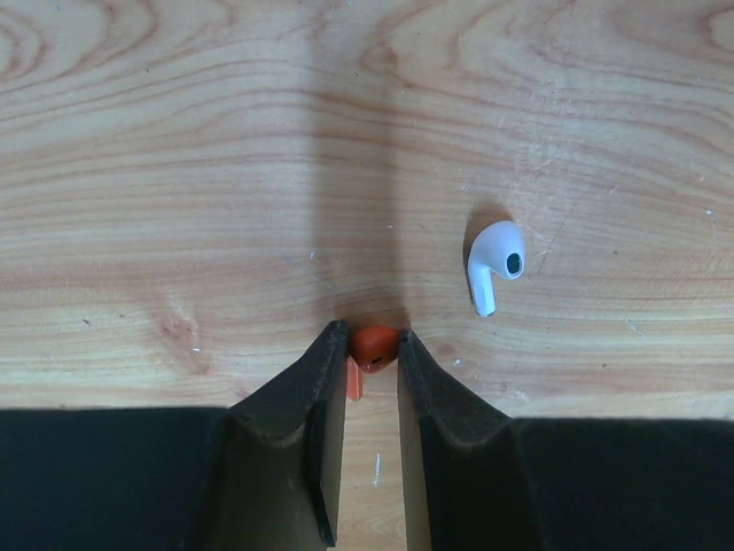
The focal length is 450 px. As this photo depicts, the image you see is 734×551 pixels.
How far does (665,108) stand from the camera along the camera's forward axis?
0.108 metres

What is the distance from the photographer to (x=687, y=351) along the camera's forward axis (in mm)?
149

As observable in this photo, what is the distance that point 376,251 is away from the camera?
134 mm

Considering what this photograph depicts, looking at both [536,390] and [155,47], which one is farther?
[536,390]

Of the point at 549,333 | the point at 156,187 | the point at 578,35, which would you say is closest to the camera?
the point at 578,35

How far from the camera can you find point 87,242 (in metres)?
0.138

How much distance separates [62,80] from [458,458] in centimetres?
13.0

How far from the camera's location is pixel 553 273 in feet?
0.443

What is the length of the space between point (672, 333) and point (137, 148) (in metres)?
0.172

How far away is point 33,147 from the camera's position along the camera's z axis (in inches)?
4.81

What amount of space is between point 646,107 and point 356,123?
72mm

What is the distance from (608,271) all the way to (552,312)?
0.021m

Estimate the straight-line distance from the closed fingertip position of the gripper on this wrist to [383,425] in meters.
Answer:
0.047

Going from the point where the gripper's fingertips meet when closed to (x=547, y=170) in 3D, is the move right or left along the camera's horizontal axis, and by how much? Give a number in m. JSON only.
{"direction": "right", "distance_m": 0.047}

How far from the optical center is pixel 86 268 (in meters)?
0.143

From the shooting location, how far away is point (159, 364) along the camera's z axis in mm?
165

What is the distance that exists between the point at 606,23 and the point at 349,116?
6.2 cm

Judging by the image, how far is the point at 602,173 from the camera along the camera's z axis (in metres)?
0.118

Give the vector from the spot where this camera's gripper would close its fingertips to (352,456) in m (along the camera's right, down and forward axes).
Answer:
(-0.008, 0.056, 0.038)

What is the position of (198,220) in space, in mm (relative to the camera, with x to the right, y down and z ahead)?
(-52, -17, 132)

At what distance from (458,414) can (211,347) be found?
4.29 inches

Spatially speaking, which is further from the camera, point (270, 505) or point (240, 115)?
point (240, 115)

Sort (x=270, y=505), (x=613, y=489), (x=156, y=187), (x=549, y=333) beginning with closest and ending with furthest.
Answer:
(x=613, y=489), (x=270, y=505), (x=156, y=187), (x=549, y=333)

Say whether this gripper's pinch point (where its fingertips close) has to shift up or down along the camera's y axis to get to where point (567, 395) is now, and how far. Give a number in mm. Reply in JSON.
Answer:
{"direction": "down", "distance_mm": 24}

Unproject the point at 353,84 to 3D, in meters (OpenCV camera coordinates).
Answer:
(-0.005, -0.048, 0.109)

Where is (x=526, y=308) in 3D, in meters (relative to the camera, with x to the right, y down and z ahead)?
(0.049, 0.009, 0.143)

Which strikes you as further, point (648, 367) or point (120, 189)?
point (648, 367)
